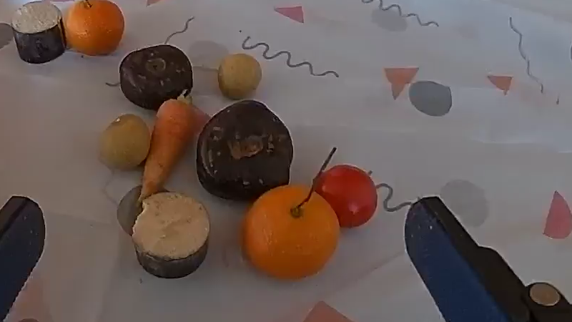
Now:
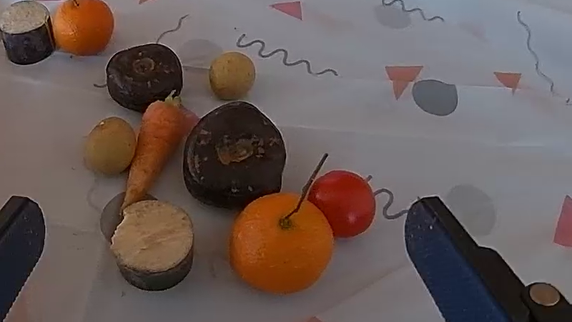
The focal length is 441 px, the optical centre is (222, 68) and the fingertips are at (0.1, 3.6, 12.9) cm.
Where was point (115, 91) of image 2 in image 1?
[128, 89]
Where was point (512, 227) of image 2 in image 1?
[504, 219]
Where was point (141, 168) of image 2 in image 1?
[157, 162]
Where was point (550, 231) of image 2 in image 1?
[539, 224]
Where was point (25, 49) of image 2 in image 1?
[38, 48]
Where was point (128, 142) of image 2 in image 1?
[143, 137]
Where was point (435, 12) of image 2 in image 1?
[430, 17]
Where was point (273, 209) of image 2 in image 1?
[284, 200]
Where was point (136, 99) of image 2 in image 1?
[150, 98]
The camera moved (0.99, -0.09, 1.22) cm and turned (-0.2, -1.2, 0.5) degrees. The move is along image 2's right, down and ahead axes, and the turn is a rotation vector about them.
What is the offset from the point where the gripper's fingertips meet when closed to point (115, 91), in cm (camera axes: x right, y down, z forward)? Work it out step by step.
Match in image 1: (128, 89)
Lens distortion: small
Without the rotation = (128, 89) rotated by (0.2, 1.2, -0.5) degrees = (138, 88)
Parallax in x = 138 − 115 = 23 px
Pixels from centre = 138 − 222 = -84 px
Depth = (focal length × move right − pixels from centre × move ahead) / parallax = (441 × 0.99 − (-84) × 1.22) / 23 = (436.59 − (-102.48)) / 23 = 539.07 / 23 = 23.4 cm
Right of the camera = (x − centre x) × depth / focal length = (115 − 222) × 23.4 / 441 = -5.7 cm
Down from the camera = (y − centre y) × depth / focal length = (91 − 68) × 23.4 / 441 = 1.2 cm
Offset = (right, down, depth) − fingertips = (-5.7, 1.2, 23.4) − (0.1, 3.6, 12.9) = (-5.8, -2.4, 10.5) cm
If I closed now, would that point be between the fingertips? no
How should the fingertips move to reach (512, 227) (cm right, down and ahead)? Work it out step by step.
Match in image 1: (504, 219)
Lens distortion: too large to triangulate
Depth by eye ≈ 17.7 cm
Right of the camera ≈ 14.6 cm
Down from the camera ≈ 8.0 cm
Offset = (right, down, depth) − fingertips = (14.6, 8.0, 17.7) − (0.1, 3.6, 12.9) = (14.5, 4.4, 4.8) cm
If I closed now, would that point be between the fingertips? no
